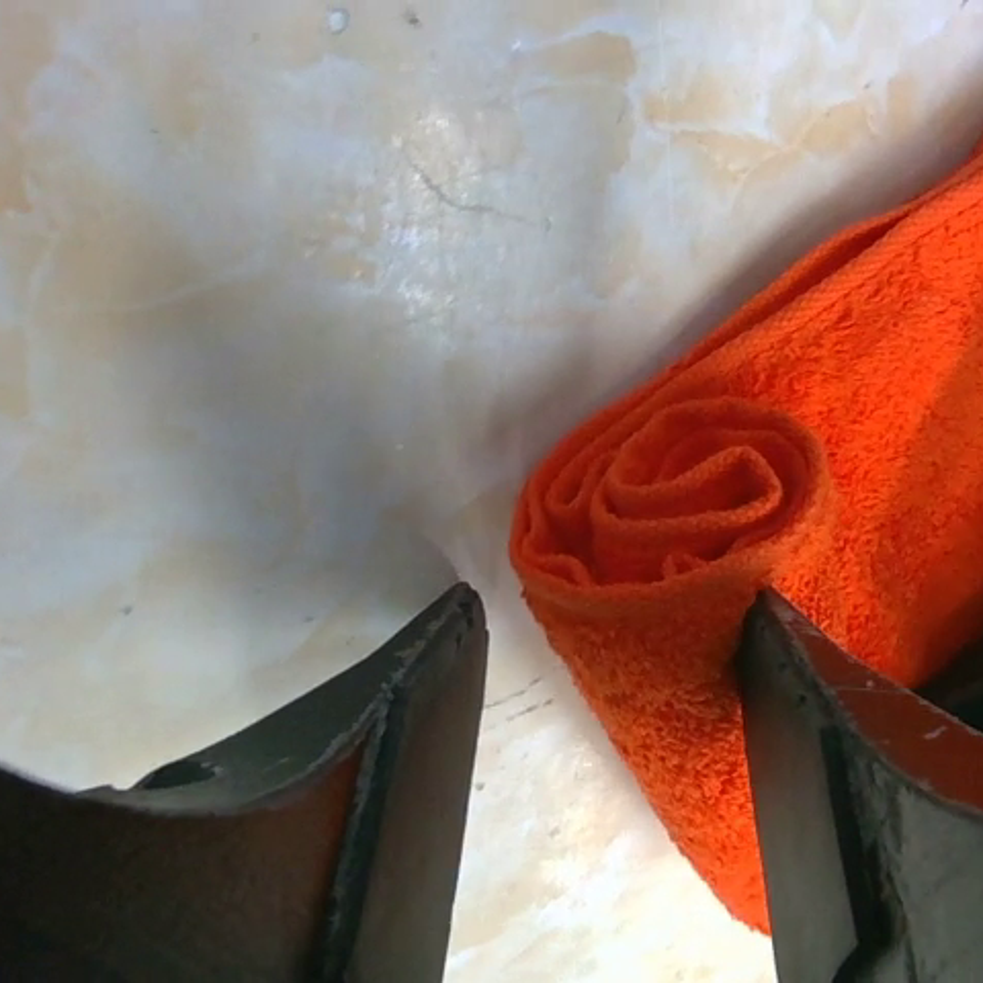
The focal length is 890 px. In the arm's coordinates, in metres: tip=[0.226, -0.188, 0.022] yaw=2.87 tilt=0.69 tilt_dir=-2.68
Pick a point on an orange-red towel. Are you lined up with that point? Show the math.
Orange-red towel: at (902, 435)
Spot straight below the gripper: (606, 606)
Error right in the image ~ 0.067 m
Error up in the image ~ 0.018 m
Image right, in the arm's axes = (cos(yaw), sin(yaw)) = (cos(2.87), sin(2.87)) = (-0.963, 0.268)
Image up, in the arm's axes = (-sin(yaw), cos(yaw)) = (-0.268, -0.963)
Move = error right * image right + error up * image up = 0.067 * (-0.963, 0.268) + 0.018 * (-0.268, -0.963) = (-0.069, 0.001) m
New position = tip + move = (0.226, -0.188) + (-0.069, 0.001) = (0.157, -0.187) m
Length of the move = sqrt((-0.069)**2 + 0.001**2) = 0.069 m
Lined up (within 0.02 m)? 0.069 >= 0.02, so no
